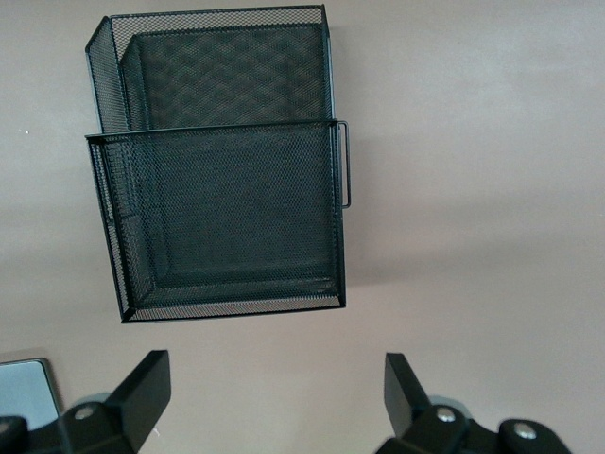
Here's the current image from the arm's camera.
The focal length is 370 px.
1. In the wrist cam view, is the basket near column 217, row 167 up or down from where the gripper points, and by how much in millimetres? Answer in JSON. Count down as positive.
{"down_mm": -103}
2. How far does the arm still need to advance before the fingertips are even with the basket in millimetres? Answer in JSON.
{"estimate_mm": 355}
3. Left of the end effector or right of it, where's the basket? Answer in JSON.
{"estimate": "left"}
